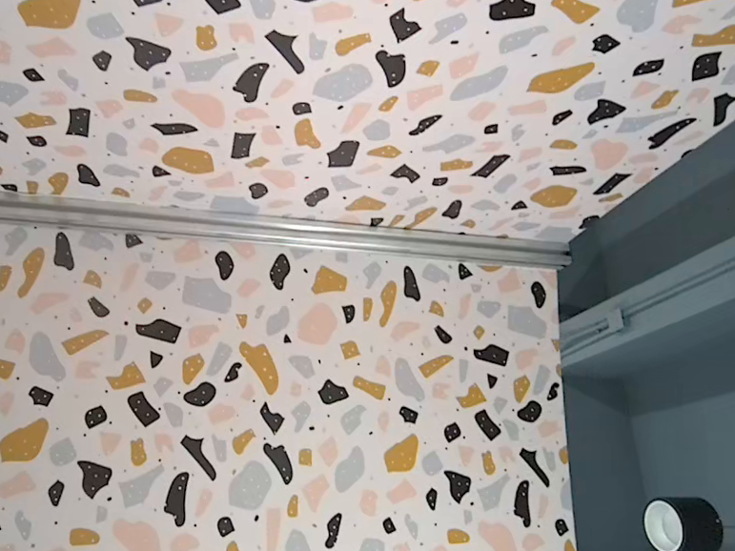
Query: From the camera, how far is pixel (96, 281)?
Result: 31.9 inches.
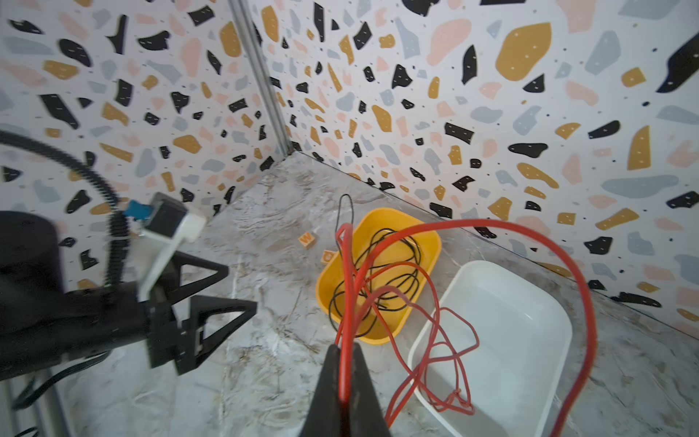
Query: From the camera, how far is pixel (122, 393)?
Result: 17.1 inches.
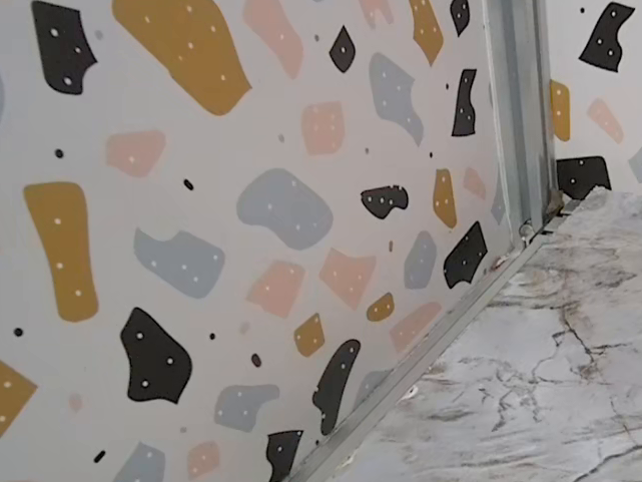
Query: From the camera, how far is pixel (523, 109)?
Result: 19.6 inches.
